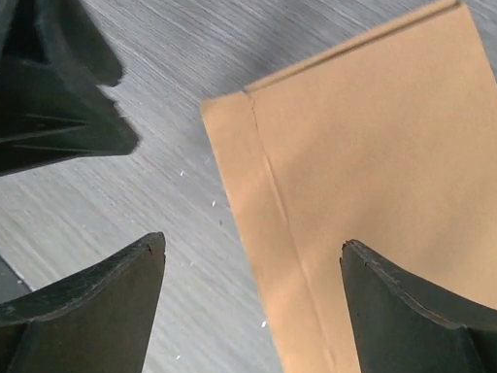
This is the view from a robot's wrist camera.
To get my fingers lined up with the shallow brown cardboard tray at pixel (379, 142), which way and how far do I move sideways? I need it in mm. 70 mm to the right
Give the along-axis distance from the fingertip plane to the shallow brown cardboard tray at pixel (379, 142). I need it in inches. roughly 3.2 in
